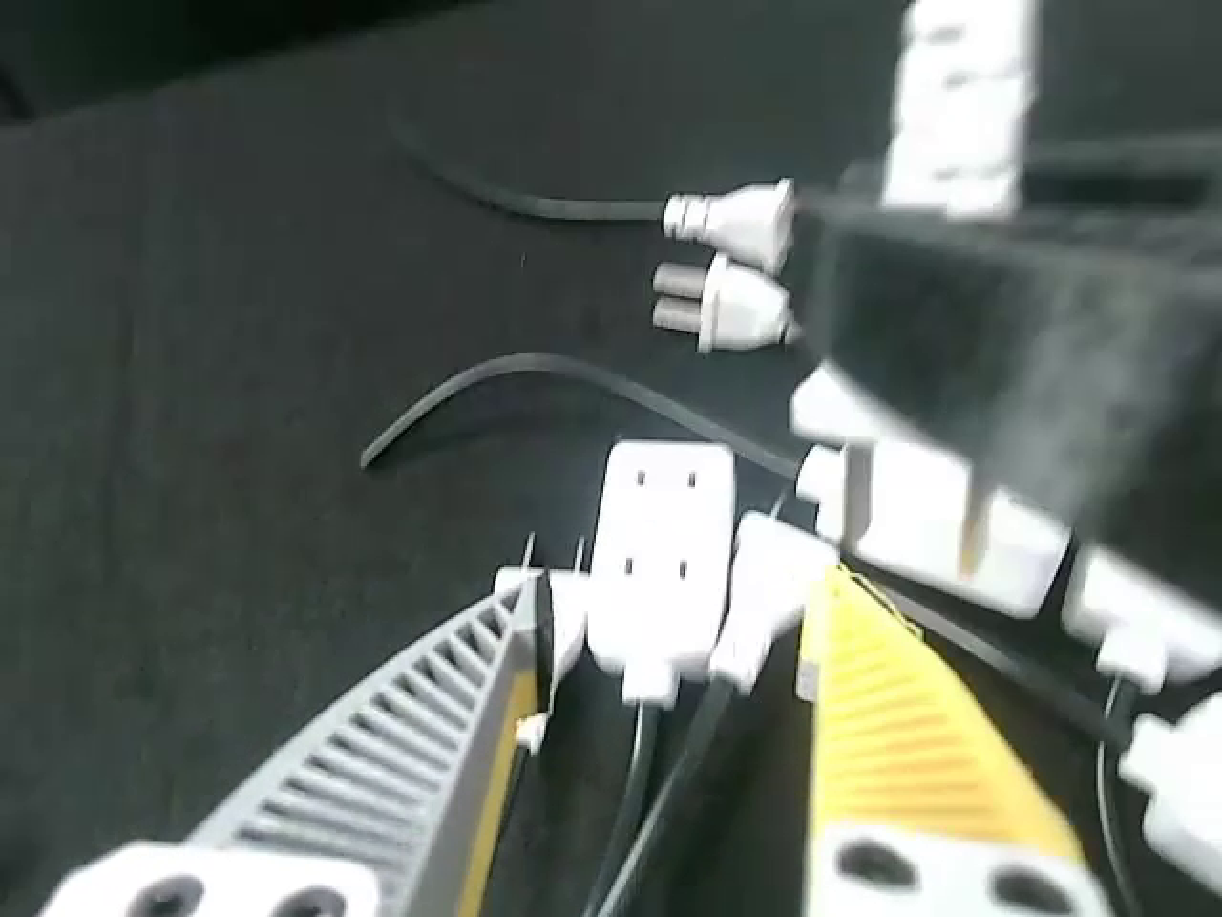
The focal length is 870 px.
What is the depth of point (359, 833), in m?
0.080
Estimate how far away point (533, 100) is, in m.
0.335
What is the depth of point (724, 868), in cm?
17.5
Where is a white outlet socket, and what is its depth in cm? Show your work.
Location: (663, 535)
Edges: (645, 700), (674, 443)
Span in the image = √((674 - 645)² + (700 - 443)²) = 259 px
Actual span ≈ 6.1 cm
Distance = focal length × actual span / span in the image = 870 × 6.1 / 259 = 20.5 cm
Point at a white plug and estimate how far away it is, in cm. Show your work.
Location: (728, 304)
Edges: (719, 255), (726, 348)
Span in the image = √((726 - 719)² + (348 - 255)²) = 93 px
Actual span ≈ 2.8 cm
Distance = focal length × actual span / span in the image = 870 × 2.8 / 93 = 26.2 cm
